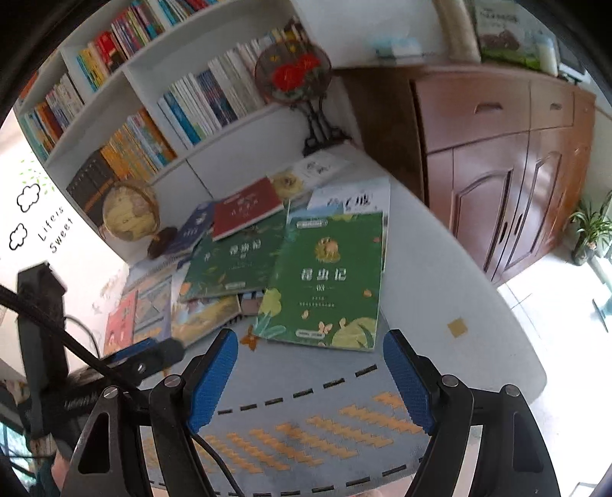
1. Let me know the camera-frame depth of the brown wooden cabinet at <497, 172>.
roughly 0.400 m
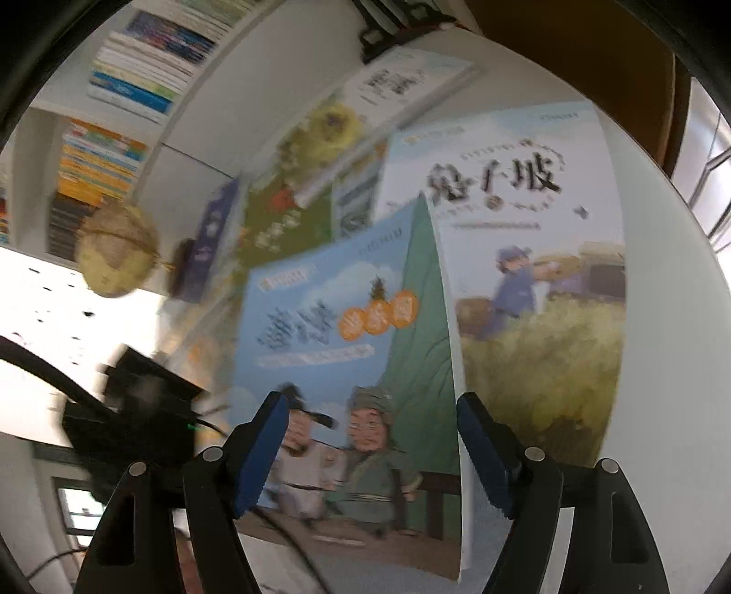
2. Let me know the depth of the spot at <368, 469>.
roughly 0.143 m
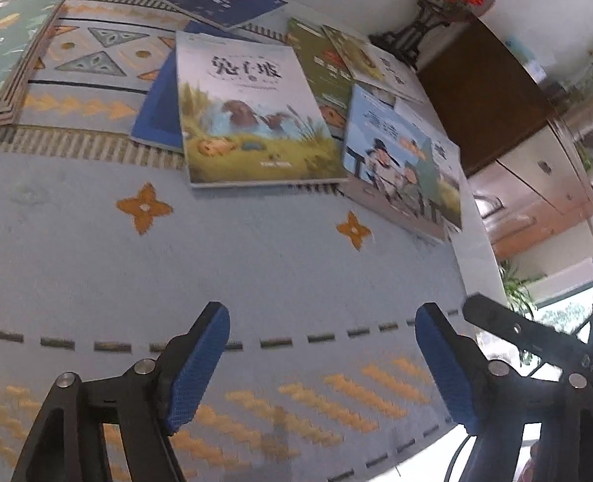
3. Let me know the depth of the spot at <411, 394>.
roughly 0.254 m
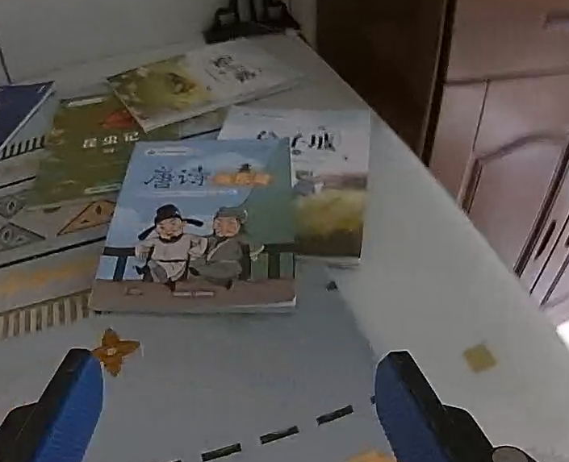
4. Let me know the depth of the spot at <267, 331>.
roughly 0.368 m
